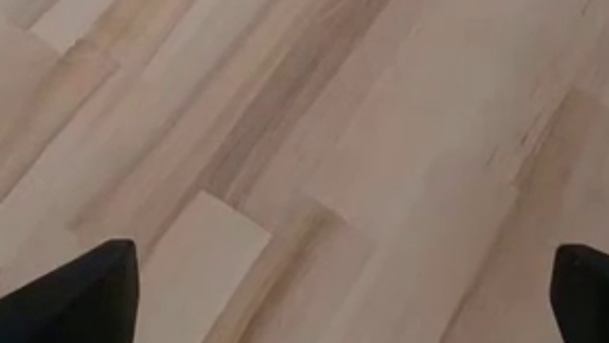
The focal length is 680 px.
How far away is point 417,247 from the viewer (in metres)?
0.336

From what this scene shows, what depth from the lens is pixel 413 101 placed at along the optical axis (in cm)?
36.1

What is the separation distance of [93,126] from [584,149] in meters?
0.258

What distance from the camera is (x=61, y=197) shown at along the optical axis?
0.321 metres

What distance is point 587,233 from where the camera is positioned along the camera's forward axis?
0.350 m

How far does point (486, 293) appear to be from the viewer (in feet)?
1.093

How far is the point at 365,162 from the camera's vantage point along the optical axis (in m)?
0.346

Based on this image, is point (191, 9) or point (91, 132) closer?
point (91, 132)

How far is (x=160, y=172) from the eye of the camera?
0.331m

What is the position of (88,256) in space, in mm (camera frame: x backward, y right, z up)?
(-98, -31, -12)

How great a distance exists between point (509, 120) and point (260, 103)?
13.4 cm

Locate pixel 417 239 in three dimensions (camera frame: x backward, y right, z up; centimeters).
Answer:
(-33.7, 5.6, -3.4)

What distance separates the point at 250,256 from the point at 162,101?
9.1cm

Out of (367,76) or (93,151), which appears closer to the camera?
(93,151)

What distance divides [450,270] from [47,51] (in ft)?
0.759

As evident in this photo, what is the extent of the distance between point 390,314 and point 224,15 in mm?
178

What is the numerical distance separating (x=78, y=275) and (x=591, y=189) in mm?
324

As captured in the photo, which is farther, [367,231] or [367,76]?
[367,76]

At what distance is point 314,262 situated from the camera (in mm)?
327

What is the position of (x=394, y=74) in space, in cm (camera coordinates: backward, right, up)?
(-36.5, 4.8, 5.2)

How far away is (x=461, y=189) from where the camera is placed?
1.145 feet
